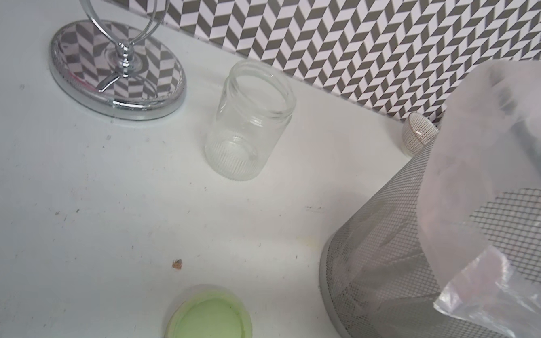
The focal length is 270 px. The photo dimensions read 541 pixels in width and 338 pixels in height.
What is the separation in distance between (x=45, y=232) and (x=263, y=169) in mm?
255

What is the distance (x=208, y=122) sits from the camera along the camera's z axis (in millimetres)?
420

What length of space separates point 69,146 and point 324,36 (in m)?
0.446

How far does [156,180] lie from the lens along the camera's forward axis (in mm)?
334

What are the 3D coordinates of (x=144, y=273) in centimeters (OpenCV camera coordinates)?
(-12.4, 9.9, 27.4)

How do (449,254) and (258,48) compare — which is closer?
(449,254)

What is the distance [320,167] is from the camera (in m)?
0.476

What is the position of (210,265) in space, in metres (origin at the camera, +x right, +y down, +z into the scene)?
(-0.066, 0.103, 0.304)

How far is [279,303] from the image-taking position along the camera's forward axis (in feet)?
1.023

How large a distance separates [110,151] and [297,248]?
0.254 metres

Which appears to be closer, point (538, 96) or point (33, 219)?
point (538, 96)

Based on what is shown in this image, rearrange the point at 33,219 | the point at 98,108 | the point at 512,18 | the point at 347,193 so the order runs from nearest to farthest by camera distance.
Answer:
1. the point at 33,219
2. the point at 98,108
3. the point at 347,193
4. the point at 512,18

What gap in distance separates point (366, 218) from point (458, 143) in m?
0.146

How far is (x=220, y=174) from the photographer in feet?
1.230

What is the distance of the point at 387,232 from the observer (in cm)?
26.3

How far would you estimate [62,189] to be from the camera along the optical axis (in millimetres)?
287

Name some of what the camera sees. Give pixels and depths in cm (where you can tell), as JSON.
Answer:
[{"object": "pale green lid", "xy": [209, 336], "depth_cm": 26.0}, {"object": "empty clear jar", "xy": [248, 124]}]

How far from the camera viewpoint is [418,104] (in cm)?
68.3
